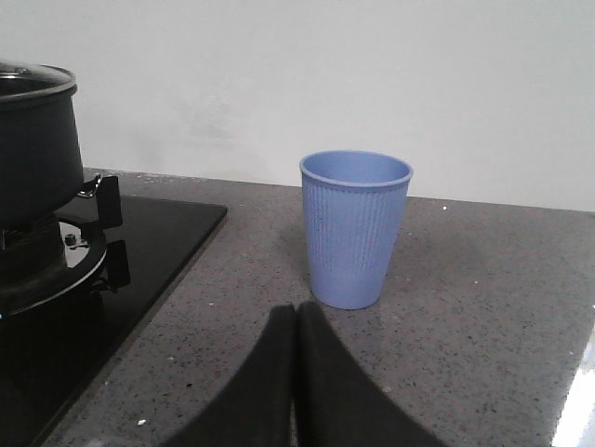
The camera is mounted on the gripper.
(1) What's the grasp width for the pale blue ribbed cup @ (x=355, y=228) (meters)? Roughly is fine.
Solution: 0.07 m
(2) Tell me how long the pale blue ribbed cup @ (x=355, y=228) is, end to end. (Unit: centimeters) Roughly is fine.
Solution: 12 cm
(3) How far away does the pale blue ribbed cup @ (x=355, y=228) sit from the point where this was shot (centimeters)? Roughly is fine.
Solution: 31 cm
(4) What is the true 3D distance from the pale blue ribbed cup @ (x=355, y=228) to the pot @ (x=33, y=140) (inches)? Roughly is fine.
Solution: 9 in
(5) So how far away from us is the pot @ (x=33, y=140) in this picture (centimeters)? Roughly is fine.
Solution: 31 cm
